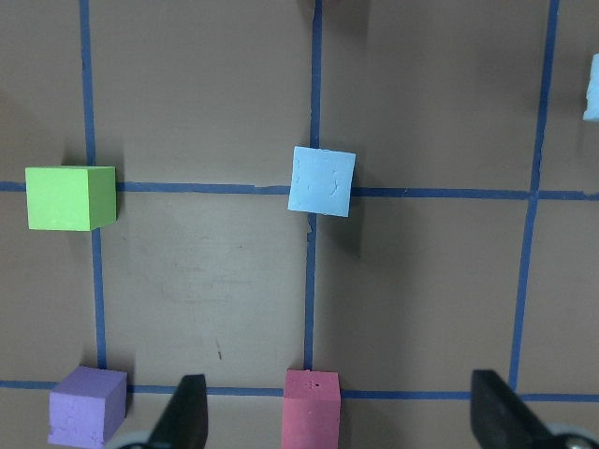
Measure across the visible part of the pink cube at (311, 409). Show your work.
Physical span ≈ 5.7 cm
Opposite edges: (284, 409), (339, 411)
Span in pixels = sqrt((339 - 284)^2 + (411 - 409)^2) = 55 px
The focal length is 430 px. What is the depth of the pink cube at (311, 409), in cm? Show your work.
Distance = focal length * physical span / span in pixels = 430 * 5.7 / 55 = 44.6 cm
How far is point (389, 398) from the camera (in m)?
0.510
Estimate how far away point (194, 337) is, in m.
0.500
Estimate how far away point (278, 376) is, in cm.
50.7
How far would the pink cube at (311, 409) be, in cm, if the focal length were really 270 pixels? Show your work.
Distance = focal length * physical span / span in pixels = 270 * 5.7 / 55 = 28.0 cm
